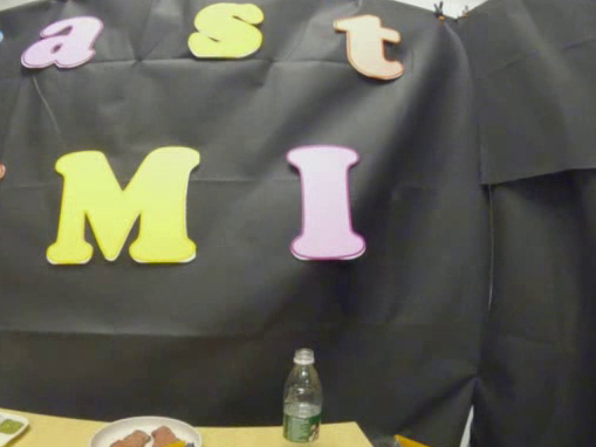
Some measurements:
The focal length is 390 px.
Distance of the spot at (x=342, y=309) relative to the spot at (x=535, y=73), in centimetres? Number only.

85.8

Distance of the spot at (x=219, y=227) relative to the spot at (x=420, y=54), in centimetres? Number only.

81.1

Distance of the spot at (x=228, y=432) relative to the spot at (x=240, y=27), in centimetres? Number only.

111.2

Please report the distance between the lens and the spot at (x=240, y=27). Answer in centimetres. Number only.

89.5

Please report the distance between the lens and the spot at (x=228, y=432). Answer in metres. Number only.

0.602

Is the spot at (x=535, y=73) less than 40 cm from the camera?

no

